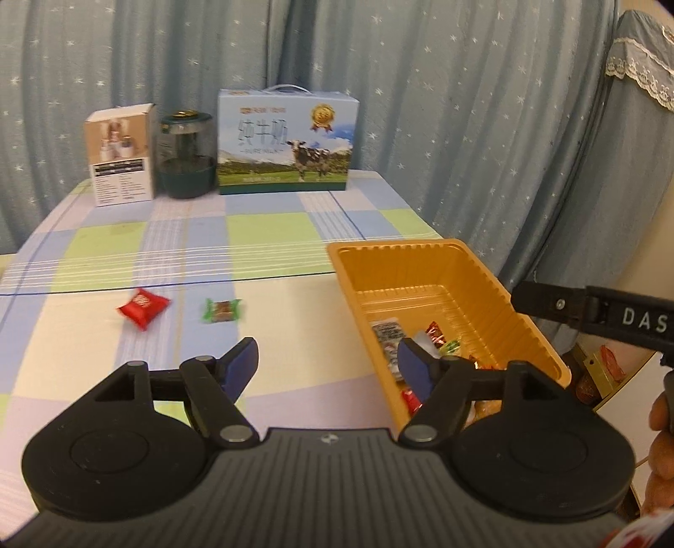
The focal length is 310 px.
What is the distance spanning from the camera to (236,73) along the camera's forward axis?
58.9 cm

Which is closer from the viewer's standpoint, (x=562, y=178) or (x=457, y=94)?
(x=457, y=94)

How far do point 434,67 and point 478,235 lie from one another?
0.704 metres

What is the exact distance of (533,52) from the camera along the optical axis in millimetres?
732

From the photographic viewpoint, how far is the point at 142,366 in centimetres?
8.3

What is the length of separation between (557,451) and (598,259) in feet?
4.345

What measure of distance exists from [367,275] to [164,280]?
27.9cm

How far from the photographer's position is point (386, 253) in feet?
1.363

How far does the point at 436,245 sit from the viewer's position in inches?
17.14

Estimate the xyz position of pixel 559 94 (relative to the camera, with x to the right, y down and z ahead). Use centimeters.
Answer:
(82.2, -61.7, 76.7)

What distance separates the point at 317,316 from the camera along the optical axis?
0.386m

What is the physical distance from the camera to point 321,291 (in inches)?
16.67

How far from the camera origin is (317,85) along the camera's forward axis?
2.226 feet

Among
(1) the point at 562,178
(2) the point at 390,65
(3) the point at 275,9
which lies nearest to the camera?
(3) the point at 275,9

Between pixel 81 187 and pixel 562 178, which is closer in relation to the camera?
pixel 81 187

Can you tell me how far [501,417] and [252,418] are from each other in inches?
10.23

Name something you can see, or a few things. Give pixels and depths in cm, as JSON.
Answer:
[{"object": "red packet", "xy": [142, 307], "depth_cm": 32.0}, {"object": "checked counter", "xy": [261, 236], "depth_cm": 50.5}, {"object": "green-wrapped candy", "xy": [222, 310], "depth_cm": 35.6}]

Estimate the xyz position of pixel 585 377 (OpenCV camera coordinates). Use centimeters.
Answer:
(120.9, 51.9, 104.8)
